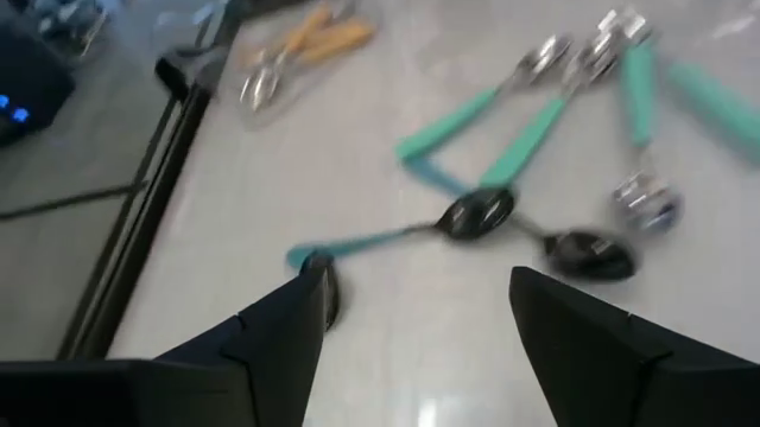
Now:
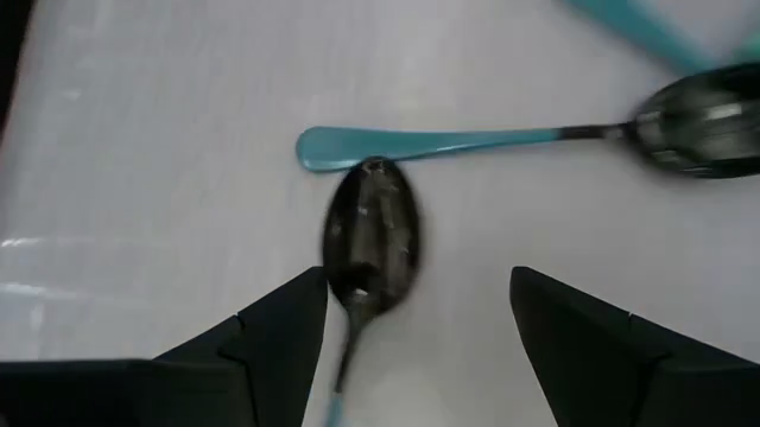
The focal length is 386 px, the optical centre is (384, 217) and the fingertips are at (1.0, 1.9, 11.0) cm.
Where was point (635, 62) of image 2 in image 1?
[441, 193]
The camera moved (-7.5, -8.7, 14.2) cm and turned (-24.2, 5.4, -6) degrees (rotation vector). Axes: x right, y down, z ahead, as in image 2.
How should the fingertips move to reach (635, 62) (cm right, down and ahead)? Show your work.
Match in image 1: (441, 193)
Lens distortion: small
Corrected for the turn = (441, 193) rotated by (24.2, -5.4, 6) degrees = (420, 21)
Parallax in x = 420 - 635 = -215 px
Pixels from centre = 420 - 384 = 36 px
Depth = (focal length * move right - pixels from centre * move ahead) / parallax = (386 * (-7.5) - 36 * 14.2) / (-215) = (-2895 - 511.2) / (-215) = -3406.2 / (-215) = 15.8 cm
Right of the camera ≈ 10.4 cm
Down from the camera ≈ -6.5 cm
Offset = (right, down, depth) - fingertips = (10.4, -6.5, 15.8) - (1.0, 1.9, 11.0) = (9.4, -8.4, 4.8) cm
Would closing now pinch that exact spot? no
